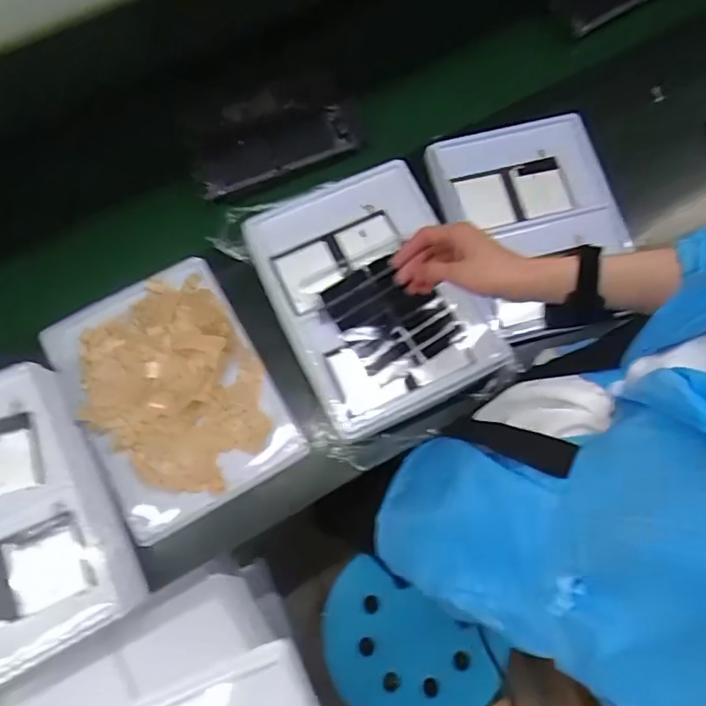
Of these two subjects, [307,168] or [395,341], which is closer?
[395,341]

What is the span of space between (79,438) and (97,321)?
16.8cm

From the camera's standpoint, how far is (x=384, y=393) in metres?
0.707

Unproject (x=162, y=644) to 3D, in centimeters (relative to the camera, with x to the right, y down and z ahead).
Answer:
(-26.6, 40.8, 79.2)

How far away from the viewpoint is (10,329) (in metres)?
0.943

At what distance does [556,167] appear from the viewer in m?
0.870

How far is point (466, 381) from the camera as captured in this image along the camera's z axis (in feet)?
2.460

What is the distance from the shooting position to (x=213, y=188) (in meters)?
0.852

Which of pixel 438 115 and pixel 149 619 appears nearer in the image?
pixel 149 619

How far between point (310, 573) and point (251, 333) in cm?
80.9

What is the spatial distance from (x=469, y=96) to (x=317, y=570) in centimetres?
109.8

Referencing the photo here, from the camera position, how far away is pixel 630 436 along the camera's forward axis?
0.333 metres

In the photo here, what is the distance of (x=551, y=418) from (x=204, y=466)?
459 mm

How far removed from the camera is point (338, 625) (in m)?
0.962

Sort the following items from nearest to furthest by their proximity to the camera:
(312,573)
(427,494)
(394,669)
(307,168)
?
(427,494)
(307,168)
(394,669)
(312,573)

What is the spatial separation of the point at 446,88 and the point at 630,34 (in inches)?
12.97

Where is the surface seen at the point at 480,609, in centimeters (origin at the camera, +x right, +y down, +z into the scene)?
(12.3, 24.7, 54.0)

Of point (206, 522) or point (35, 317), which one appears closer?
point (206, 522)

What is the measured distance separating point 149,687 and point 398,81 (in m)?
0.972

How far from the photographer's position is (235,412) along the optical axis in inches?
30.54

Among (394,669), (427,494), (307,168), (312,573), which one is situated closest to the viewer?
(427,494)

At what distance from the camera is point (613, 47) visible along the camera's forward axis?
37.79 inches

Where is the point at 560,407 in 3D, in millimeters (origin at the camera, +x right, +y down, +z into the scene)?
(190, 50, 515)
